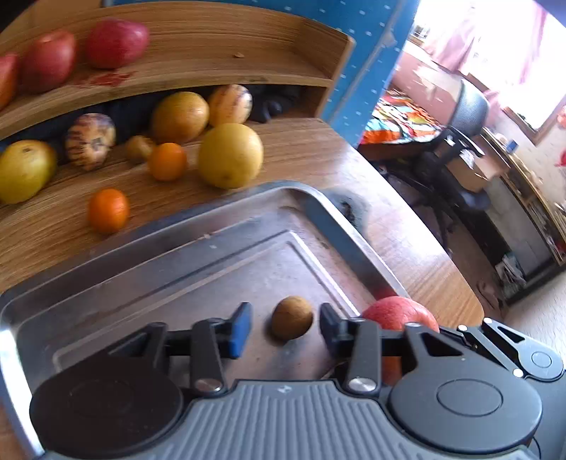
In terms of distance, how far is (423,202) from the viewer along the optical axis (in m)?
1.542

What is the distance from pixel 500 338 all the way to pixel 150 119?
37.1 centimetres

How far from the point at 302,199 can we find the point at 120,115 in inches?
8.09

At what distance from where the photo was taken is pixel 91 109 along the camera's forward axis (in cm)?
17.6

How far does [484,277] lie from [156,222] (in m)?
2.164

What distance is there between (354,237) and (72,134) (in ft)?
0.881

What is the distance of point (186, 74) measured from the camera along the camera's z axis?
208 mm

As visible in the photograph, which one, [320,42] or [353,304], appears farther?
[320,42]

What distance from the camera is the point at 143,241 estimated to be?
162 mm

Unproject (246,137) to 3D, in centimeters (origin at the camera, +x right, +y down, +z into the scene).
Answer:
(-3.2, -8.7, 20.0)

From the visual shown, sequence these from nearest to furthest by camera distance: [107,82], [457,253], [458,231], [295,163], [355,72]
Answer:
[107,82] < [295,163] < [355,72] < [457,253] < [458,231]

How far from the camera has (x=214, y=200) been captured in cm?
20.0

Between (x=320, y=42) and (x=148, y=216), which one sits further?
(x=320, y=42)

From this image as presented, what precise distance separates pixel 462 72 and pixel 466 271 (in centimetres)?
164.5

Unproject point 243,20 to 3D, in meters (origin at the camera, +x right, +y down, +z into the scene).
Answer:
(-0.057, -0.304, 0.256)

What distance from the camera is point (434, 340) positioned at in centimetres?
8.1

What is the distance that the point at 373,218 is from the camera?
0.269 meters

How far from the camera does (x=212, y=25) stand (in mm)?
241

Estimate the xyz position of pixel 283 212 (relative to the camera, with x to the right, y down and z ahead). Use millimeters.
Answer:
(-2, -28, 231)

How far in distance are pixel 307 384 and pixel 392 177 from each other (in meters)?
1.957

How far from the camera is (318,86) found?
1.061ft

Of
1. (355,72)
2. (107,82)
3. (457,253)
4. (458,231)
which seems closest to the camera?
(107,82)

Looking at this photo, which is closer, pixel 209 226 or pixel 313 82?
pixel 209 226
